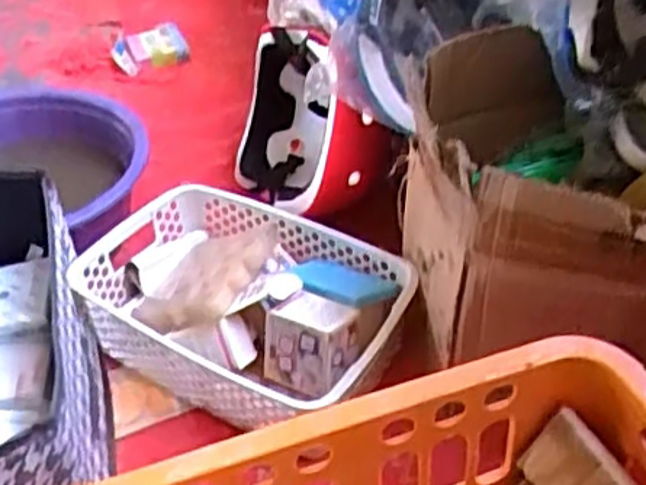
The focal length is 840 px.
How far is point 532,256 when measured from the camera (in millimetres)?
579

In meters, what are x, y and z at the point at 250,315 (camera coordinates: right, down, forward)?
(-0.067, 0.068, 0.784)

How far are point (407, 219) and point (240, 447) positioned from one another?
0.43m

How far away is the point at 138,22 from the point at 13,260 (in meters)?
0.81

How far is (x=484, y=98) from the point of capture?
73.5 centimetres

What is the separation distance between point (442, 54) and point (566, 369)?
33.5cm

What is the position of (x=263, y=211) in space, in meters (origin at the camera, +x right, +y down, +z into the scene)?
(-0.060, -0.031, 0.849)

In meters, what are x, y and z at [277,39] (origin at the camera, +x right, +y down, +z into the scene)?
(-0.049, -0.222, 0.926)

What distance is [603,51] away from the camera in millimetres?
672

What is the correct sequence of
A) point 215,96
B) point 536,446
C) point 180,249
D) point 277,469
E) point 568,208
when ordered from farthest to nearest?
1. point 215,96
2. point 180,249
3. point 568,208
4. point 536,446
5. point 277,469

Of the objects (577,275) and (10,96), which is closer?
(577,275)

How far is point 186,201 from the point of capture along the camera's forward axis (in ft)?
2.86

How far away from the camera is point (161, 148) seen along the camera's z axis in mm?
1133

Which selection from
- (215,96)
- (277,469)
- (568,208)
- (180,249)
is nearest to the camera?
(277,469)

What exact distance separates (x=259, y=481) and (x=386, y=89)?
0.55 meters

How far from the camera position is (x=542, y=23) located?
65.6cm

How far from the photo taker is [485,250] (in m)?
0.59

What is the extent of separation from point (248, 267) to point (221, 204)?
0.12 m

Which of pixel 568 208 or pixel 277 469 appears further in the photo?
pixel 568 208

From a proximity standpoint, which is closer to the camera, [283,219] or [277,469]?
[277,469]

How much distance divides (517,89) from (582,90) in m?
0.06

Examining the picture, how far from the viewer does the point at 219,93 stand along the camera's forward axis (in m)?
1.17

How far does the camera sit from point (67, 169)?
1.07m
